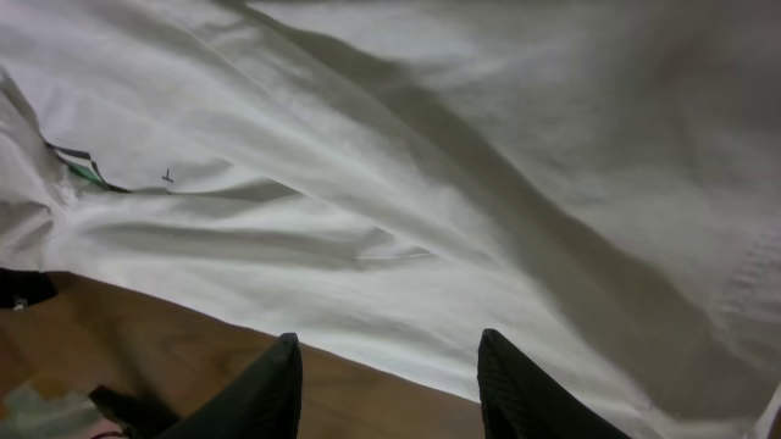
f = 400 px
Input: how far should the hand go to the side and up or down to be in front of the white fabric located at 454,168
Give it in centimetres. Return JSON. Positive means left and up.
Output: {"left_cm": -2.7, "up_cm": 2.2}
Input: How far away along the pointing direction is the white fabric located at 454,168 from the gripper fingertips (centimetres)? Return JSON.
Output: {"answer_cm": 8.5}
